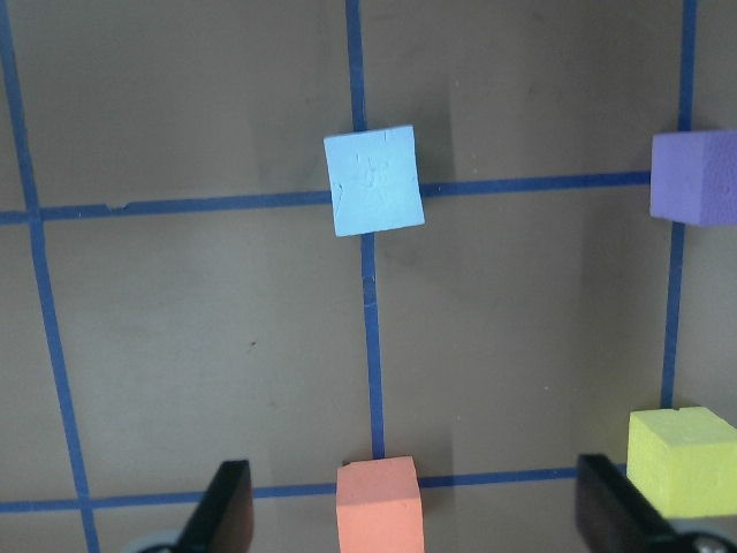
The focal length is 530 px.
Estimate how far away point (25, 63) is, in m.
0.371
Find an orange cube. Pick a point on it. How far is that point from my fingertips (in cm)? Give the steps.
Where the fingertips would meet: at (411, 473), depth ≈ 16.0 cm
Orange cube: at (377, 500), depth ≈ 38.6 cm
Forward = object depth - fingertip depth = 38.6 - 16.0 = 22.6 cm
Right of the fingertips ≈ -1.0 cm
Down from the fingertips ≈ 10.5 cm
Total distance = sqrt(forward^2 + right^2 + down^2) = sqrt(22.6^2 + (-1.0)^2 + 10.5^2) = 24.9 cm
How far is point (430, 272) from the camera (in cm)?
41.1
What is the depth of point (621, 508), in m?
0.118
